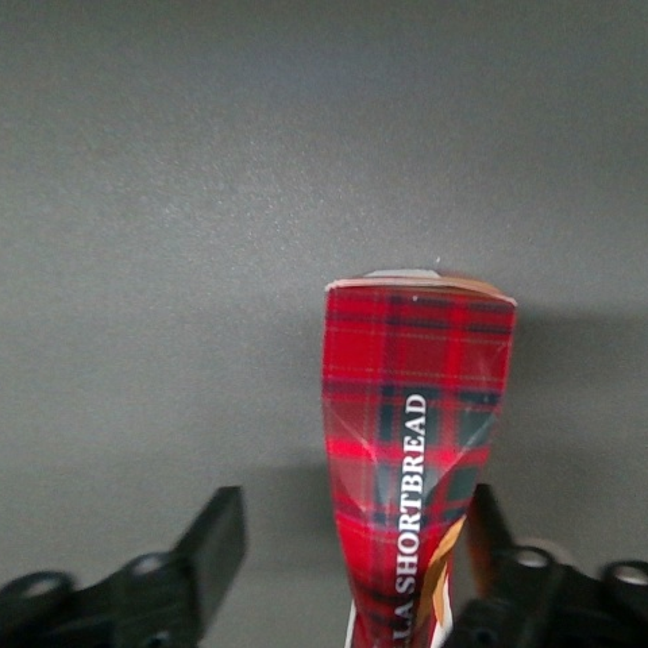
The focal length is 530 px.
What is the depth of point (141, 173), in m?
0.210
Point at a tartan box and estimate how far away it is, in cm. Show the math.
Pixel: (419, 392)
Edges: (327, 455), (484, 463)
Apparent size = sqrt((484 - 327)**2 + (463 - 455)**2) = 157 px
Real size ~ 3.6 cm
Depth = focal length * real size / apparent size = 530 * 3.6 / 157 = 12.2 cm
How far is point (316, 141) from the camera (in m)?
0.210
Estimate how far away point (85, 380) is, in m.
0.219
